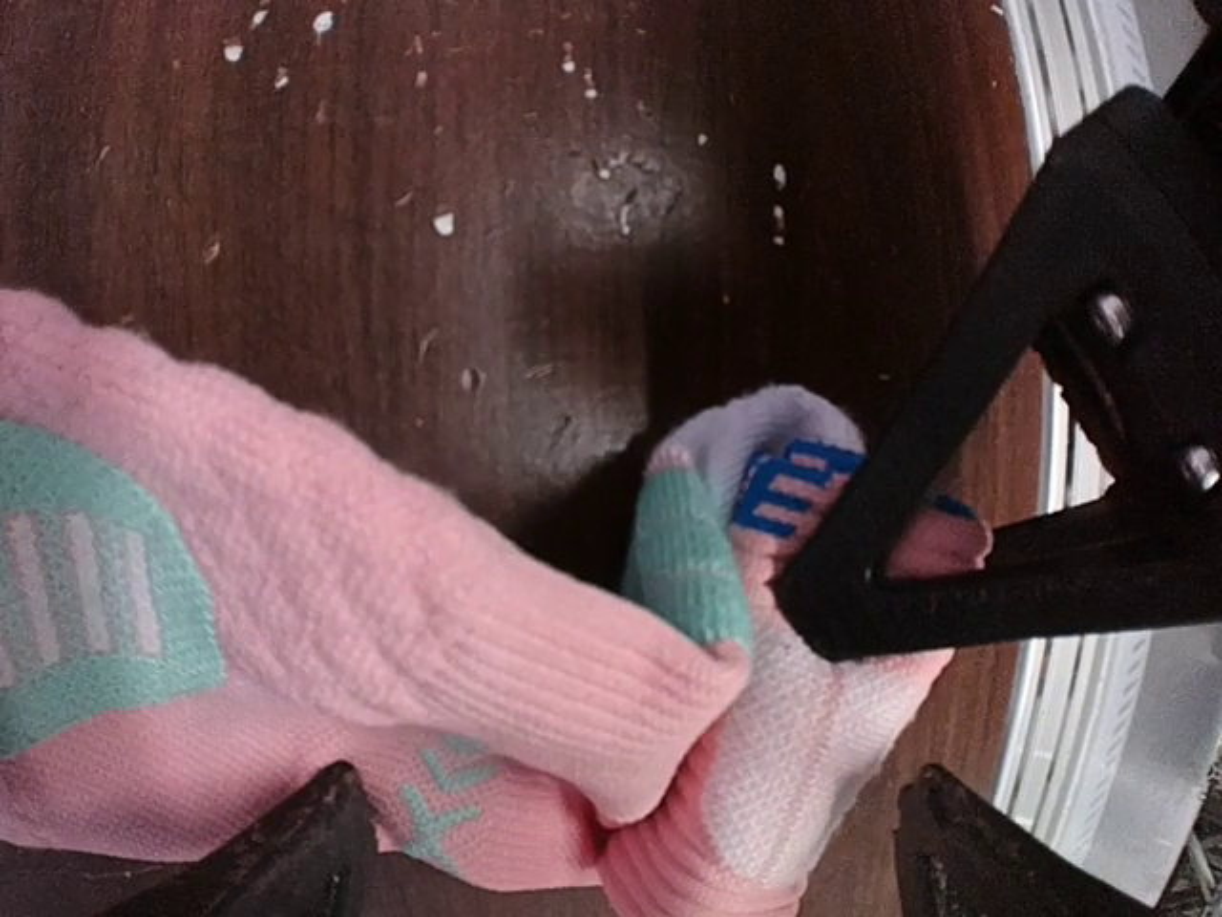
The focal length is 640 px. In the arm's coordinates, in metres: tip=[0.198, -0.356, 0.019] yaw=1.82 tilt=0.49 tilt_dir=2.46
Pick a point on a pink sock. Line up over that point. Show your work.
Pink sock: pixel (757, 801)
Going straight down, the gripper lands at: (634, 811)
Error right in the image ≈ 0.013 m
Error up in the image ≈ 0.008 m
Image right, in the arm's axes = (cos(yaw), sin(yaw)) = (cos(1.82), sin(1.82)) = (-0.247, 0.969)
Image up, in the arm's axes = (-sin(yaw), cos(yaw)) = (-0.969, -0.247)
Move = error right · image right + error up · image up = 0.013 · (-0.247, 0.969) + 0.008 · (-0.969, -0.247) = (-0.011, 0.011) m
New position = tip + move = (0.198, -0.356) + (-0.011, 0.011) = (0.187, -0.345) m
Distance to move = √((-0.011)² + 0.011²) = 0.016 m
Lined up before the move (within 0.02 m)? 0.016 < 0.02, so yes
